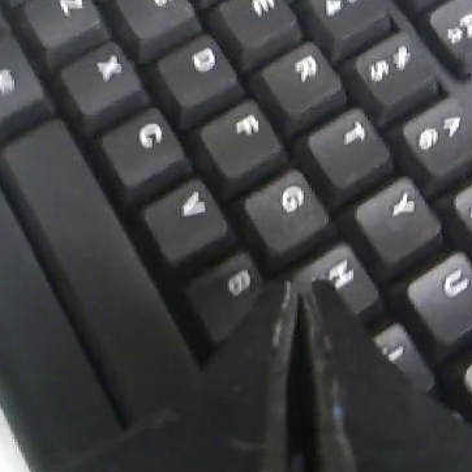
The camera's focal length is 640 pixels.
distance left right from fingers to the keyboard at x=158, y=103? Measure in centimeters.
left 3.1 cm
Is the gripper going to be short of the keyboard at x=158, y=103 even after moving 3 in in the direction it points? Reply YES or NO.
NO
